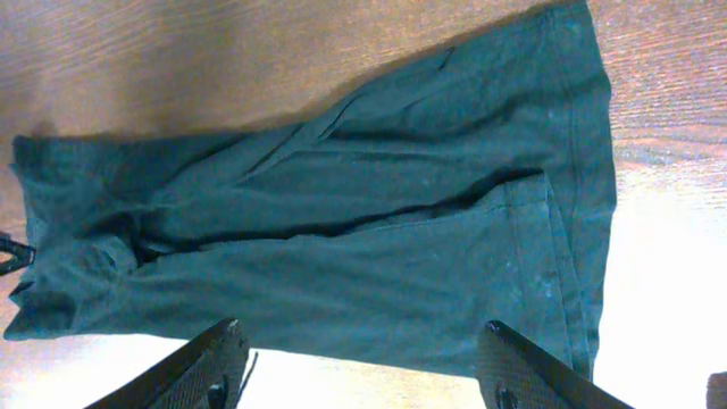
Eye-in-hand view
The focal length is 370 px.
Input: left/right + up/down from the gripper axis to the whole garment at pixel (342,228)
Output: 15 millimeters to the left; 70 millimeters down
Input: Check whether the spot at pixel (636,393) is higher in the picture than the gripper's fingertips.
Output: No
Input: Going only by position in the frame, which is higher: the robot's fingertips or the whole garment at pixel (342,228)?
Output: The whole garment at pixel (342,228)
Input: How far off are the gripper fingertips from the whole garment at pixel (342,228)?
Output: Approximately 201 millimeters
